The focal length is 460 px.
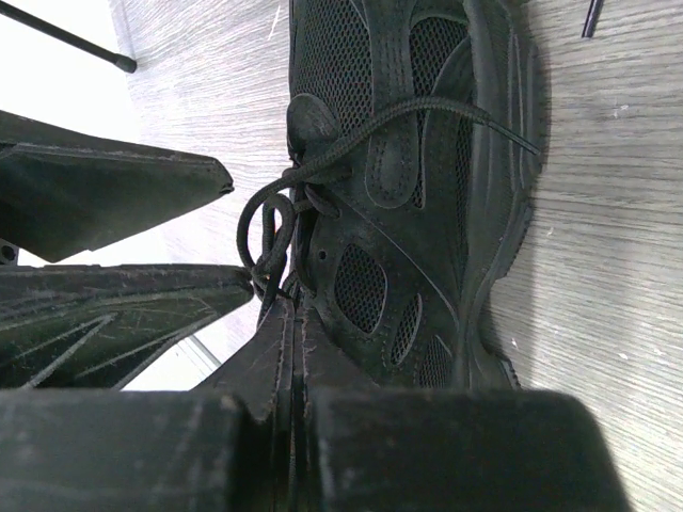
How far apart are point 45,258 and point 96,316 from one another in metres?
0.063

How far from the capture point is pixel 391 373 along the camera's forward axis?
162 mm

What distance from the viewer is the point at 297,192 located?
0.180 metres

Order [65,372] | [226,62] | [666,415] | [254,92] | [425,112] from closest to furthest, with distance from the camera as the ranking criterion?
[65,372] < [425,112] < [666,415] < [254,92] < [226,62]

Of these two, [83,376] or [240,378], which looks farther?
[83,376]

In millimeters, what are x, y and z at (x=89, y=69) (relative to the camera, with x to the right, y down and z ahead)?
(-368, -271, 639)

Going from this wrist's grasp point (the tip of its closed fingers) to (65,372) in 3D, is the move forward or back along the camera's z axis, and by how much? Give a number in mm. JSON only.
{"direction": "back", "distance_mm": 23}

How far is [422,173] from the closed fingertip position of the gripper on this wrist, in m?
0.060

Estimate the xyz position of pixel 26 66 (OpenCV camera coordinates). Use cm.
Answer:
(-43.3, -26.1, 59.5)

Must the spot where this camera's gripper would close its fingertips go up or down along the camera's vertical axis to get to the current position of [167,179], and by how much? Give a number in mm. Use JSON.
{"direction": "up", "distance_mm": 41}

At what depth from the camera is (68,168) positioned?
0.124 meters

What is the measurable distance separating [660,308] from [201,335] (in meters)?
0.605

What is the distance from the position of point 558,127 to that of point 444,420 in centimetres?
16.3

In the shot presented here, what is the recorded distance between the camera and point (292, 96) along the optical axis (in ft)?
0.577

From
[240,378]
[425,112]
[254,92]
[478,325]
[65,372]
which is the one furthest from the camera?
[254,92]

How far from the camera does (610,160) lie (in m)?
0.159

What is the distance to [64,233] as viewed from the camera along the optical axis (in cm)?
14.5

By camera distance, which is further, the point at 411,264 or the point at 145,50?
the point at 145,50

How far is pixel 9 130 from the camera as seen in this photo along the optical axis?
117 millimetres

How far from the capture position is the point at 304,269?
0.558 ft

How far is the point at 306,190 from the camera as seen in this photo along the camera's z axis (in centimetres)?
17.0

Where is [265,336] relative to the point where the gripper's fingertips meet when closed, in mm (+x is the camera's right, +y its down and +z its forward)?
(-2, 1, -43)

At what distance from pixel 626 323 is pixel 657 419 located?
3.6 cm

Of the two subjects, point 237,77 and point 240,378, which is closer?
point 240,378

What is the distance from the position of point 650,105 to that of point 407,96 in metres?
0.073

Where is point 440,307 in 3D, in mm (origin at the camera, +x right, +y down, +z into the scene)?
(34, 18, 165)

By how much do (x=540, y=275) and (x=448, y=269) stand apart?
51 mm
